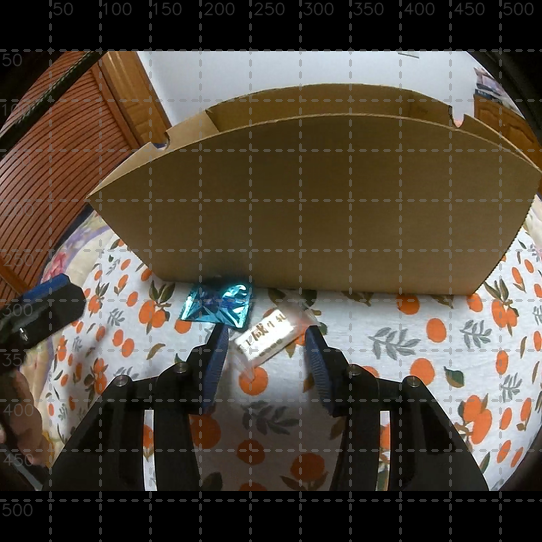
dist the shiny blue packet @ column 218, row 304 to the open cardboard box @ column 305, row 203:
103 millimetres
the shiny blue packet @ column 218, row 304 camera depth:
158 millimetres
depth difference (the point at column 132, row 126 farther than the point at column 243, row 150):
501 millimetres
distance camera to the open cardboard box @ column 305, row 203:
89 millimetres
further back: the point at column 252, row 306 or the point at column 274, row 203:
the point at column 252, row 306
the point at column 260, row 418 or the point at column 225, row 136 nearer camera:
the point at column 225, row 136
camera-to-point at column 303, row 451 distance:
92 millimetres
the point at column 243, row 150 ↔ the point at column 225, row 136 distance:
9 millimetres
